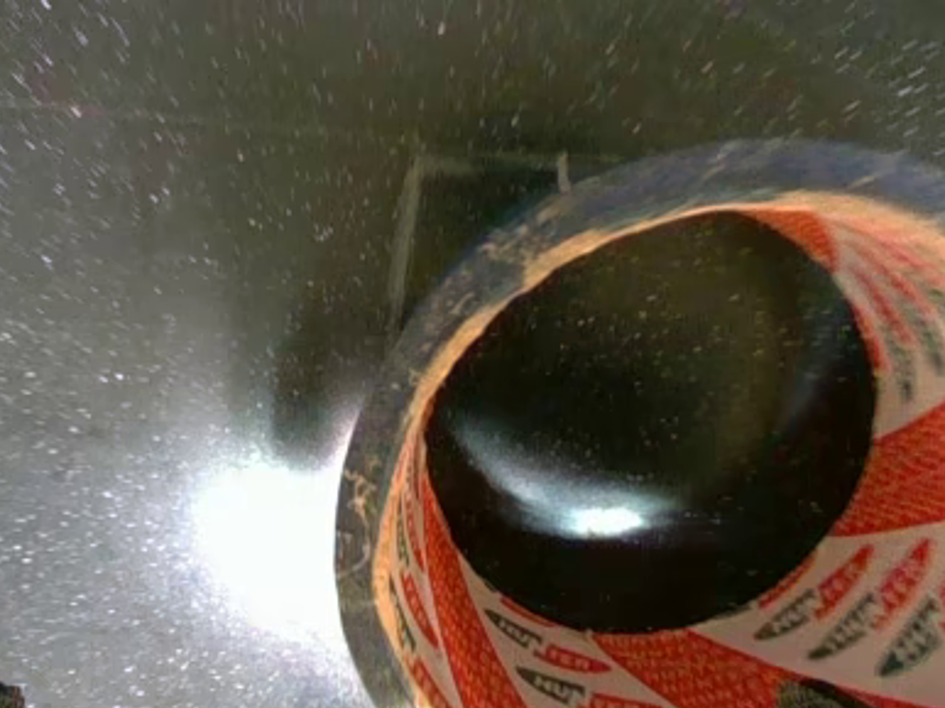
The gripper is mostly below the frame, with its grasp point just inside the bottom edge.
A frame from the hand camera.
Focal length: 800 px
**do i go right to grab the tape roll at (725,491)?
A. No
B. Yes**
B

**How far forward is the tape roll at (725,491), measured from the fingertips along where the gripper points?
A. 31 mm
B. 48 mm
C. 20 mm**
B

